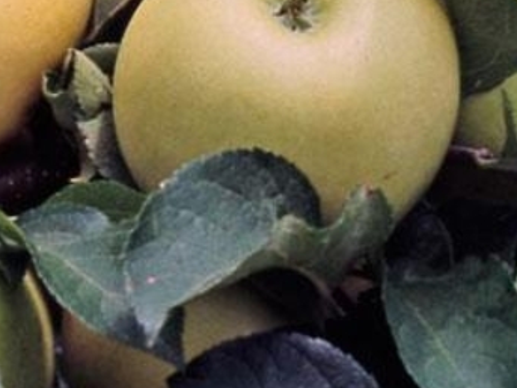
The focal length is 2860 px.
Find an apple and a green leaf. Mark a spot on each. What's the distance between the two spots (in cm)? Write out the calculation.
Apple: at (294, 59), depth ~ 64.7 cm
Green leaf: at (240, 231), depth ~ 62.4 cm
Offset in the image plane ~ 4.0 cm
Depth offset = 64.7 - 62.4 = 2.3 cm
Straight-line distance = sqrt(offset in the image plane**2 + depth offset**2) = sqrt(4.0**2 + 2.3**2) = 4.6 cm
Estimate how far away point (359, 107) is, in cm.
65.0
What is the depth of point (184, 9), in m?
0.658
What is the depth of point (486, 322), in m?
0.647
